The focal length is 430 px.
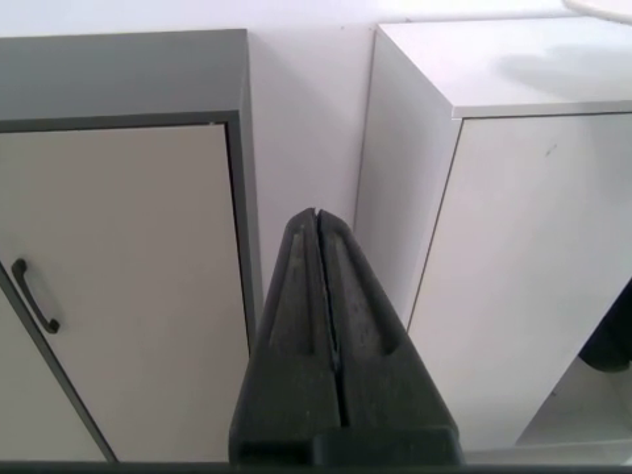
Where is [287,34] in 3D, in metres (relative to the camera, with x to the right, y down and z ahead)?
(-0.032, -0.230, 0.488)

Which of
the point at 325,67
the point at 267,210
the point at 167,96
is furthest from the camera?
the point at 267,210

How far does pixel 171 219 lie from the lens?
0.342 meters

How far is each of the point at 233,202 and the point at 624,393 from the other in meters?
0.717

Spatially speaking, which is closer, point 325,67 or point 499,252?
point 499,252

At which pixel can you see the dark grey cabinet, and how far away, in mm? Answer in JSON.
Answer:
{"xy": [59, 79], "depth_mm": 340}

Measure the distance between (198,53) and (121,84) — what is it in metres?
0.097

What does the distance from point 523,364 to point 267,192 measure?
39.2 centimetres

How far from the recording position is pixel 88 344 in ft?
1.393

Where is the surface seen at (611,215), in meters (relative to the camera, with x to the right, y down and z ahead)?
(0.254, -0.019, 0.387)

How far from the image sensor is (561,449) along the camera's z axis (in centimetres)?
70.2

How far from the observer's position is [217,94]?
316 millimetres

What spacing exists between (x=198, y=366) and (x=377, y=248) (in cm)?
25.2

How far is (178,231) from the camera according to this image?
350 mm

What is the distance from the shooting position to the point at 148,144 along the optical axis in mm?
301

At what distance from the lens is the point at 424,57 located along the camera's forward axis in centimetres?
39.4

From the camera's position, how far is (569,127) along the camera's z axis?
32.8 cm

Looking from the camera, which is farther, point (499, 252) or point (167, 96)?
point (499, 252)
